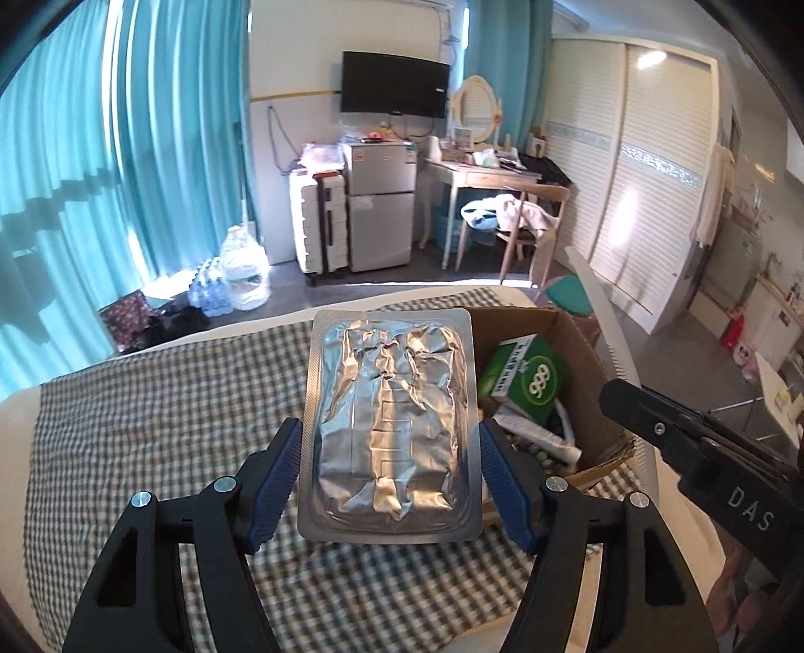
### Set down on a tray, which would leave less free space on it, the silver foil blister pack or the small fridge at (382, 201)? Answer in JSON.
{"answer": "the small fridge"}

### The left gripper takes the silver foil blister pack and the right gripper takes the small fridge at (382, 201), both held across their width. Which gripper is opened further, right arm or left arm? Answer in JSON.
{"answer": "right arm"}

### Which side of centre, right or left, is the only one the part of the checked cloth at (150, 426) is absent from? Answer in JSON.
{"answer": "right"}

